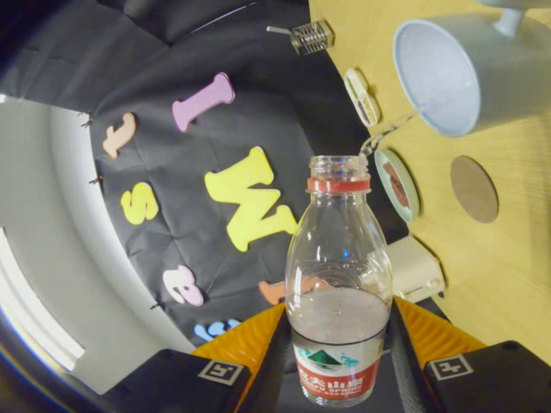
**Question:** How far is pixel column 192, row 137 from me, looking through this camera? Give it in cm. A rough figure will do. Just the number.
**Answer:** 97

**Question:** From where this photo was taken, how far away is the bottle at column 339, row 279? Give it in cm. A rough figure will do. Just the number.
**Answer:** 10

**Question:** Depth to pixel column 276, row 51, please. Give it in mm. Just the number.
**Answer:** 790

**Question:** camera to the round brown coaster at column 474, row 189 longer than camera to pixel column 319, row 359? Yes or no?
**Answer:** yes

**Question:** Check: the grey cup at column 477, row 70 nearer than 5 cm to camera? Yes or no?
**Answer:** no

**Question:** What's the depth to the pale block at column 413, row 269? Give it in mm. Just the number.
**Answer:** 499

